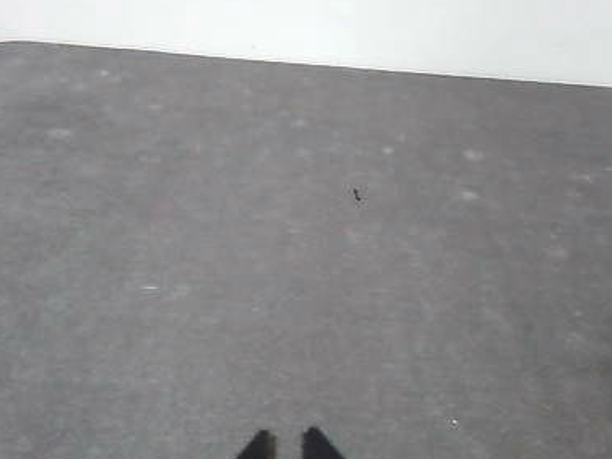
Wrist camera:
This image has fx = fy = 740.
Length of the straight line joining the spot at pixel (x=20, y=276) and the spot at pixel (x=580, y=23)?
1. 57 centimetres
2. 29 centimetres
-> 1
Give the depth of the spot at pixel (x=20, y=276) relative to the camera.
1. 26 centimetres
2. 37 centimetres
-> 2
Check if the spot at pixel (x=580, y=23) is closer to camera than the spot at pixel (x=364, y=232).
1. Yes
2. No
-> 2
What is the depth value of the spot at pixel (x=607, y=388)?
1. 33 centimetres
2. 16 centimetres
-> 1
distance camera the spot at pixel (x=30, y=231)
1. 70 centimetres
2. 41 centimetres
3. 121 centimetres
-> 2
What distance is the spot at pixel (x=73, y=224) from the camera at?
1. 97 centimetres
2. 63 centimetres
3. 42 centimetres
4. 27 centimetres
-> 3
